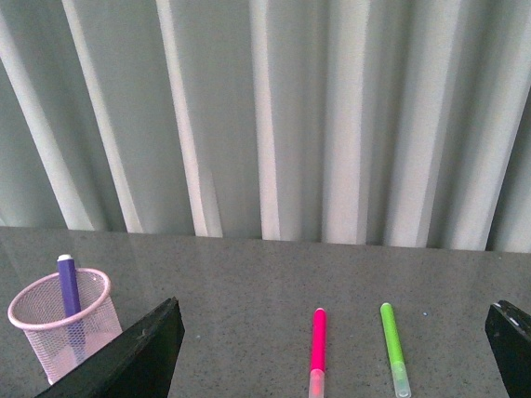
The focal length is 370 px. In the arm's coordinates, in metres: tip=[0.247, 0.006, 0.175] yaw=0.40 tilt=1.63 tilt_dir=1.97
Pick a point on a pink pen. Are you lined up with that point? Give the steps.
Pink pen: pixel (319, 366)
Where the gripper would land if lowered straight down: below the picture
Offset right in the picture ≈ 0.008 m
Offset up in the picture ≈ 0.215 m
Picture right, in the arm's axes = (cos(yaw), sin(yaw)) = (cos(0.40), sin(0.40)) = (0.921, 0.389)
Picture up, in the arm's axes = (-sin(yaw), cos(yaw)) = (-0.389, 0.921)
Move = offset right × picture right + offset up × picture up = 0.008 × (0.921, 0.389) + 0.215 × (-0.389, 0.921) = (-0.076, 0.201) m
New position = tip + move = (0.247, 0.006) + (-0.076, 0.201) = (0.171, 0.207) m
Distance to move = √((-0.076)² + 0.201²) = 0.215 m
Lined up (within 0.02 m)? 0.215 ≥ 0.02, so no
